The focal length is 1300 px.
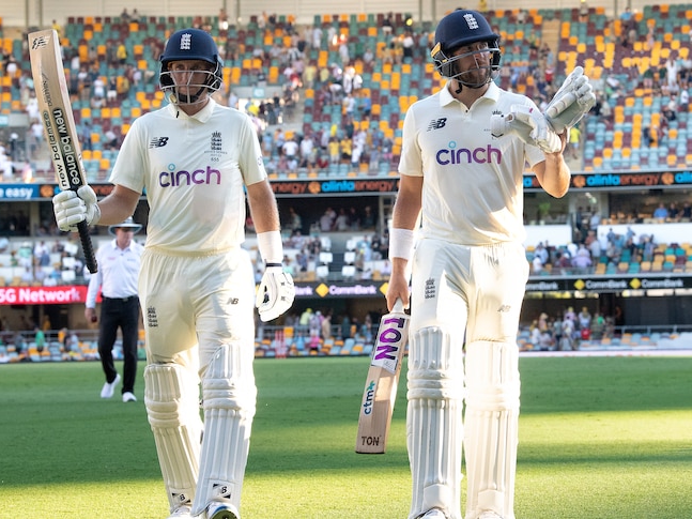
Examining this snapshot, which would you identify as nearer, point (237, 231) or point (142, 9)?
point (237, 231)

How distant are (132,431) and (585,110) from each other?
285 inches

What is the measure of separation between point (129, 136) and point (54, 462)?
3749 mm

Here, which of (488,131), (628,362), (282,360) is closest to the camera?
(488,131)

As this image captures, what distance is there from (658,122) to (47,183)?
19.4 meters

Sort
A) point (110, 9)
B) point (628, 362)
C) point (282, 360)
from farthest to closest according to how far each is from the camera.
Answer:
point (110, 9), point (282, 360), point (628, 362)

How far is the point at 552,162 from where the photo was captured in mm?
6215

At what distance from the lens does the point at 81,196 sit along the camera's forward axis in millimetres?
6650

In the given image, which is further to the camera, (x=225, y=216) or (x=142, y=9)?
(x=142, y=9)

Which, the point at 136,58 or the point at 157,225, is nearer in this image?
the point at 157,225

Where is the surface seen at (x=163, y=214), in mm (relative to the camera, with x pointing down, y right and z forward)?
(-235, -955, 6793)

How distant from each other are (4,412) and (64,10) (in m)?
34.6

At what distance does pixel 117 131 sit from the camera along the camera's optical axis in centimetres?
4225

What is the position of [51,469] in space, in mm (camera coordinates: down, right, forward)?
(1514, -2125, 9389)

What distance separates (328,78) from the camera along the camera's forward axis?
4475 centimetres

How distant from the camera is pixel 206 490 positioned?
6.27m

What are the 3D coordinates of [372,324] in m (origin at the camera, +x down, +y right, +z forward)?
(1.99, 0.82, 39.75)

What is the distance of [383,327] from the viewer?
6673mm

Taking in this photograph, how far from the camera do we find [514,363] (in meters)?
6.36

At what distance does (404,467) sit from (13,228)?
34457 millimetres

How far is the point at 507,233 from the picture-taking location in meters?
6.38

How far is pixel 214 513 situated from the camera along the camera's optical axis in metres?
6.08

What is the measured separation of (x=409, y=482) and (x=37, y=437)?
4.72 m
